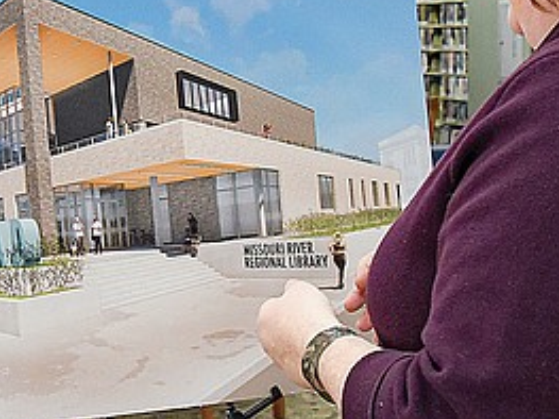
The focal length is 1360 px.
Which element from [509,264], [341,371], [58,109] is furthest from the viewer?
[58,109]

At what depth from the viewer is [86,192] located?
2048 mm

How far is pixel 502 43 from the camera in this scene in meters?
8.77

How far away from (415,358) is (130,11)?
1.03 m

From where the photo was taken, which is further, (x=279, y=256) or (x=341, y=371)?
(x=279, y=256)

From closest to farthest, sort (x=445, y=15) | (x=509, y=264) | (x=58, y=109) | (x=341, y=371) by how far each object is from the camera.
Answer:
1. (x=509, y=264)
2. (x=341, y=371)
3. (x=58, y=109)
4. (x=445, y=15)

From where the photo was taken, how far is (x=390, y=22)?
2.24 meters

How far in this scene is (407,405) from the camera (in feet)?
3.86

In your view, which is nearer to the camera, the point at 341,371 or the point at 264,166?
the point at 341,371

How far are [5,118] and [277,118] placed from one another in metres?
0.43

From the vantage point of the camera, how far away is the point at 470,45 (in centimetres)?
917

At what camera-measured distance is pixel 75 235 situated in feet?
6.73

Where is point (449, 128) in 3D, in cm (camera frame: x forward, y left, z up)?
(1118, -134, 65)

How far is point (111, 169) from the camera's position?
6.73 feet

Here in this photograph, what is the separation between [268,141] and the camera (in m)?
2.15

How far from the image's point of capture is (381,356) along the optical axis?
127 centimetres

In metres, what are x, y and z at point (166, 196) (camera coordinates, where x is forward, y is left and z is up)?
(2.09, 0.17, 0.02)

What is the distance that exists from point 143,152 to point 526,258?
1059 mm

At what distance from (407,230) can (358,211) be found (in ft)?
3.10

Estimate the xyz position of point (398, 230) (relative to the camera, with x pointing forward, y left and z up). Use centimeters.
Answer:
(129, -11, -2)

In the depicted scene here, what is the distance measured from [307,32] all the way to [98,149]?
0.39 meters

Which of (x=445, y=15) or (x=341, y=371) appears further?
(x=445, y=15)

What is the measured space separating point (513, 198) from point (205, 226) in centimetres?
104
